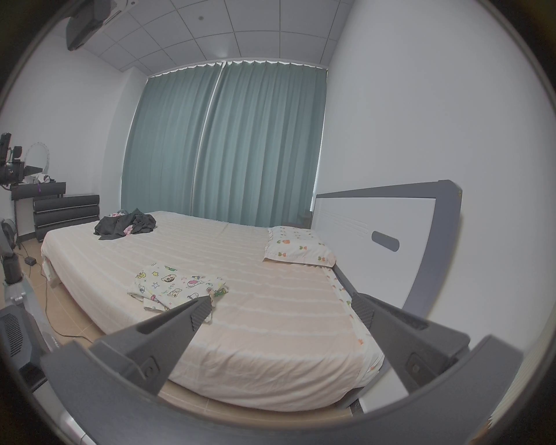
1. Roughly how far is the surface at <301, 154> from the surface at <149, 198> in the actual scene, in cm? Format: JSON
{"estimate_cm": 243.8}
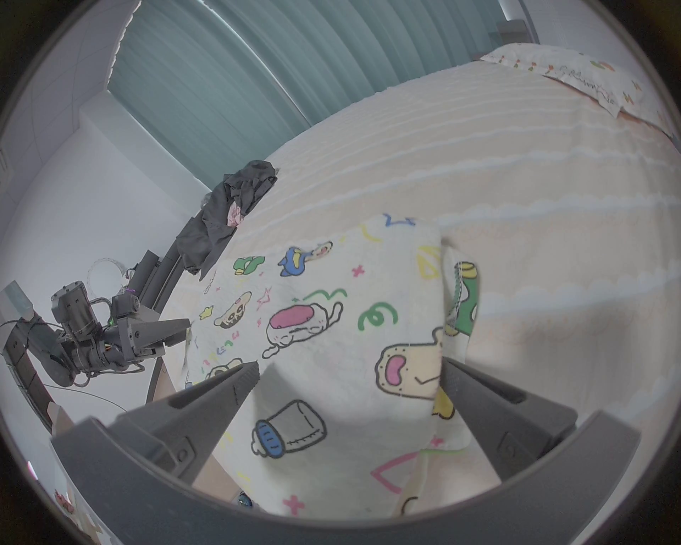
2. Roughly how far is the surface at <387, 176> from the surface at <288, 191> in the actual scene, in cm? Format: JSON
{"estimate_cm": 27.2}
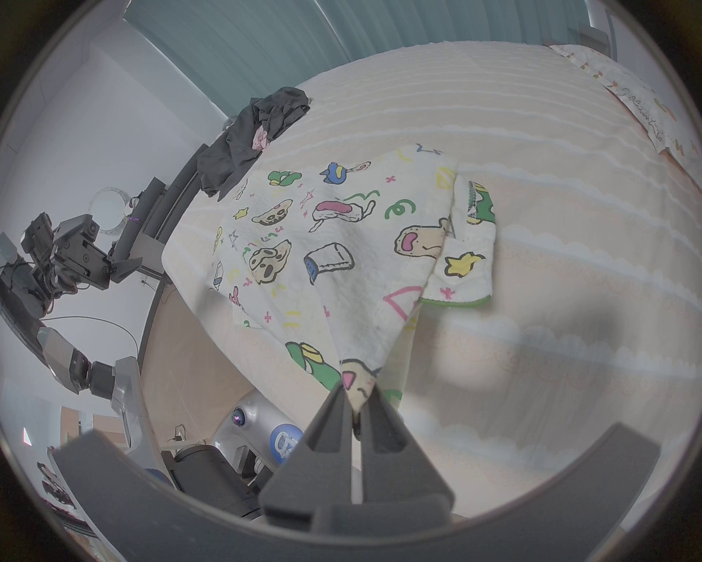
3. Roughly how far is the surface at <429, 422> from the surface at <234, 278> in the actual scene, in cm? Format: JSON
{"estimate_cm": 19.5}
